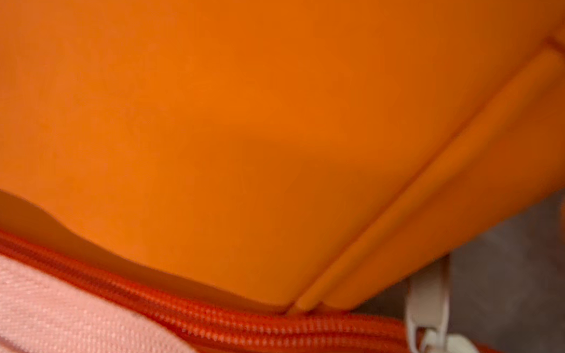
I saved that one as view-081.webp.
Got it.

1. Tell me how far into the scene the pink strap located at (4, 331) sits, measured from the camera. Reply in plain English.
Depth: 3.8 inches.
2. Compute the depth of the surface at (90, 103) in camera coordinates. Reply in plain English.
Approximately 3.3 inches.
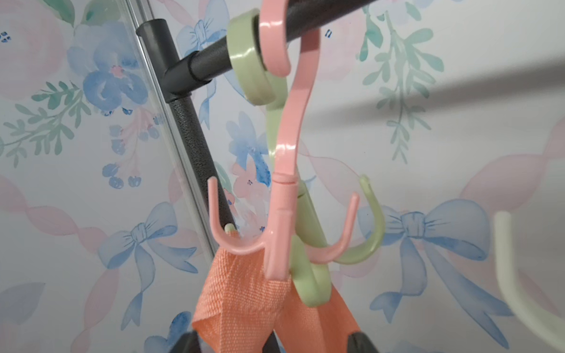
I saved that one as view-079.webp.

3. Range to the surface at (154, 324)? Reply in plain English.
Roughly 22.8 inches.
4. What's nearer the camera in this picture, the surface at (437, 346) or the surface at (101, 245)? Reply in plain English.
The surface at (437, 346) is the nearer one.
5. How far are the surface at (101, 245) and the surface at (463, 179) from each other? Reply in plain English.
Best guess: 20.5 inches.
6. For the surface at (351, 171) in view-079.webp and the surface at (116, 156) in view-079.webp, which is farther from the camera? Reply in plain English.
The surface at (116, 156) in view-079.webp is the more distant one.
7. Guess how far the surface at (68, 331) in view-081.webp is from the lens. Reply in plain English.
Close to 3.7 inches.
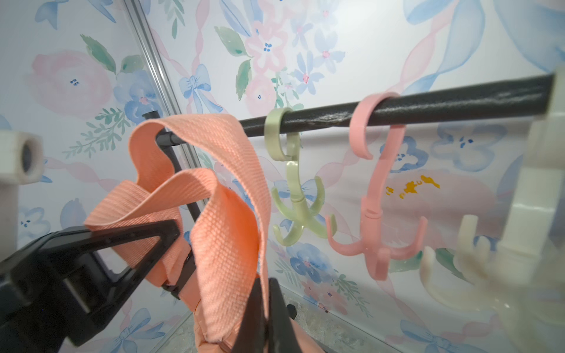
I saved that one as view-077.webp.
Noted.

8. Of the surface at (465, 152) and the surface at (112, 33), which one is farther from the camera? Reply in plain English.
It would be the surface at (112, 33).
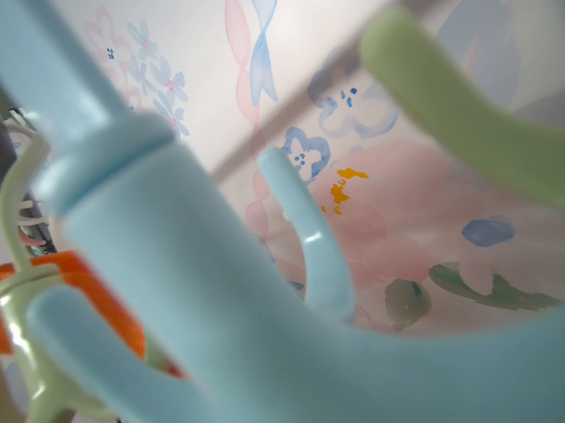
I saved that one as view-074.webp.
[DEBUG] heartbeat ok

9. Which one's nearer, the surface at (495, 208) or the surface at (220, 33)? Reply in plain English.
The nearer one is the surface at (495, 208).
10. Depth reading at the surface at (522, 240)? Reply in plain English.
Looks like 7.8 inches.
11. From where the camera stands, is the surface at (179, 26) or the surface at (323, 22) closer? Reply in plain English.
That's the surface at (323, 22).
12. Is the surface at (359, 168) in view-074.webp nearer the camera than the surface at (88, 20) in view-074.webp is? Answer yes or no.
Yes
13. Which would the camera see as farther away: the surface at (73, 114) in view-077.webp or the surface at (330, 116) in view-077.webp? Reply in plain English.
The surface at (73, 114) in view-077.webp is further away.
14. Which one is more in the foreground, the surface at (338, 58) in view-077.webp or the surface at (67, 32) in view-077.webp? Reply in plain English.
the surface at (338, 58) in view-077.webp
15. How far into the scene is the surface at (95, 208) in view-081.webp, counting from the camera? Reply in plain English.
Looks like 3.5 inches.
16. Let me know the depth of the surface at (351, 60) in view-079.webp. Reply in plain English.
I'd estimate 13.7 inches.
